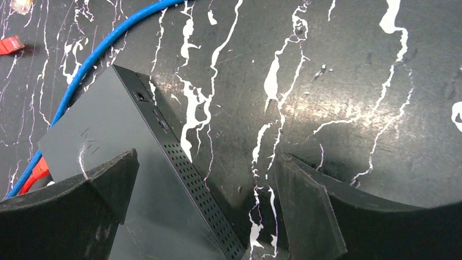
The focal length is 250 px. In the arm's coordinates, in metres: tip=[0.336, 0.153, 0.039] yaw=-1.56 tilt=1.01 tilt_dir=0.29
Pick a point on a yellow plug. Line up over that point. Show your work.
Yellow plug: pixel (18, 3)
Where the gripper would land: (220, 155)
Offset right in the picture: about -0.166 m
Offset up in the picture: about 0.127 m
Picture right, in the arm's axes = (cos(yaw), sin(yaw)) = (cos(-1.56), sin(-1.56)) = (0.011, -1.000)
Picture up, in the arm's axes = (-sin(yaw), cos(yaw)) = (1.000, 0.011)
Move = offset right * picture right + offset up * picture up = -0.166 * (0.011, -1.000) + 0.127 * (1.000, 0.011) = (0.125, 0.167) m
Target = tip + move = (0.336, 0.153) + (0.125, 0.167) = (0.461, 0.320) m
Distance to move = sqrt(0.125^2 + 0.167^2) = 0.209 m
Already lined up (within 0.02 m)? 0.209 >= 0.02, so no
